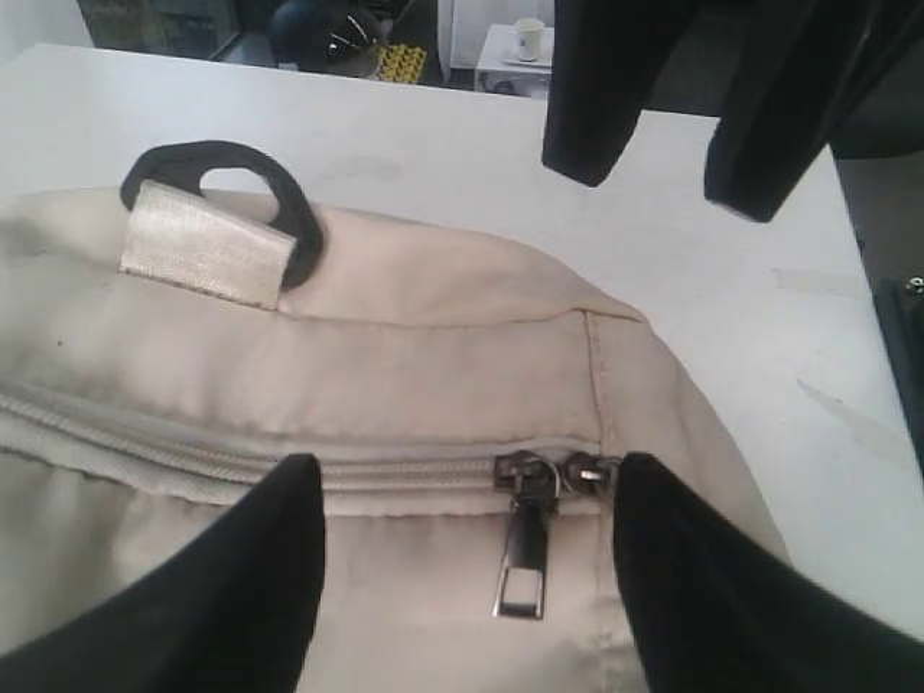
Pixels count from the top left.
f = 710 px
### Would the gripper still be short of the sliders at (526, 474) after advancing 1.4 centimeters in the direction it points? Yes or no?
Yes.

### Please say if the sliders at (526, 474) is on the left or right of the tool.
Right.

